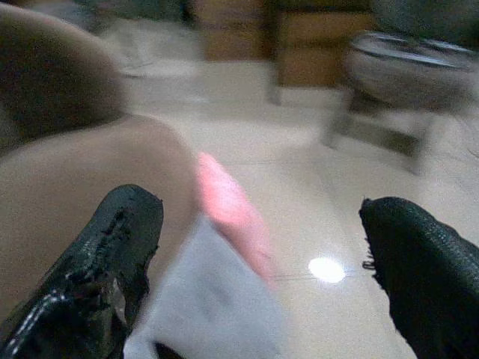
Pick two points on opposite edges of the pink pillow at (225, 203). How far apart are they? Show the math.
Physical span ≈ 32.2 cm
Edge pixels: (196, 167), (270, 257)
Apparent span = √((270 − 196)² + (257 − 167)²) = 117 px
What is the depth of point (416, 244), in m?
0.074
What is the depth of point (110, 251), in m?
0.066
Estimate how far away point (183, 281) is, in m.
0.554
